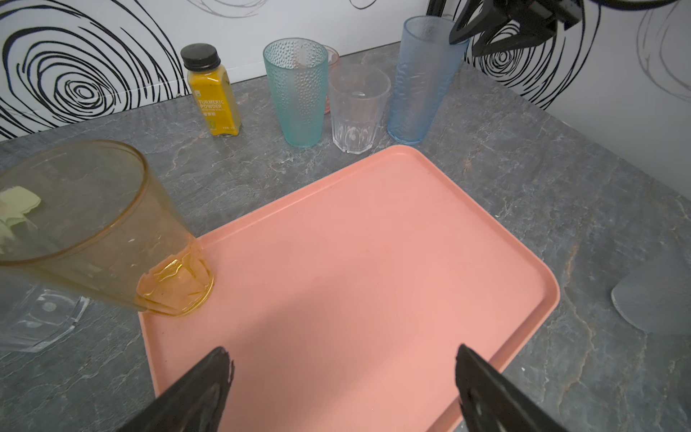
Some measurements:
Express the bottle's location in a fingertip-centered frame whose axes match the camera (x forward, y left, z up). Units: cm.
(21.3, 17.2, 22.2)

